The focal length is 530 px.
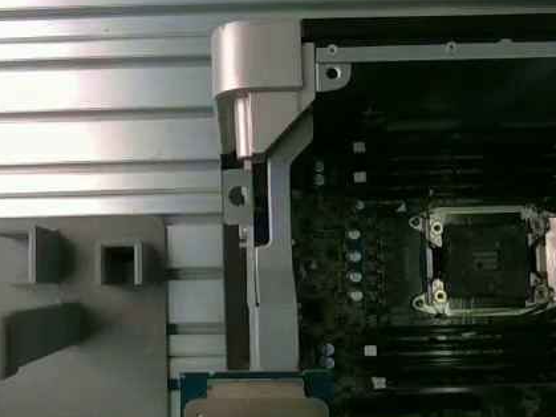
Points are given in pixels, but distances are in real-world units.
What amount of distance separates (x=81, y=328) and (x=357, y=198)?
21.5 centimetres

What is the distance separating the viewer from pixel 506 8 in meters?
0.42

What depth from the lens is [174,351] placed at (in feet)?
1.21

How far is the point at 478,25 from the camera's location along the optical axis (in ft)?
0.77

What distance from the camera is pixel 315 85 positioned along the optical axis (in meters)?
0.23

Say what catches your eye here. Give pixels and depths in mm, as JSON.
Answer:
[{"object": "case wall", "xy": [262, 226], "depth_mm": 231}]

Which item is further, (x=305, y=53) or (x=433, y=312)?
(x=433, y=312)

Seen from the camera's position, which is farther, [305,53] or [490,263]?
[490,263]

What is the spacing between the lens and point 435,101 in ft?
1.02

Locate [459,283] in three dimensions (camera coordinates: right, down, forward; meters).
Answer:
(0.123, 0.052, 0.370)

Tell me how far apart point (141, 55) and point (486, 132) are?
254mm

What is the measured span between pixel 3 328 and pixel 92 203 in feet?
0.54

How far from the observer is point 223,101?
0.23 metres

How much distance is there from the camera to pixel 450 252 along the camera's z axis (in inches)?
14.63

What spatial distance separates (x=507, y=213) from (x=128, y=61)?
293 mm

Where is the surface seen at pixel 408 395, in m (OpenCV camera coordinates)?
(0.087, 0.126, 0.357)

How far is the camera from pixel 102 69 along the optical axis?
39.0 centimetres
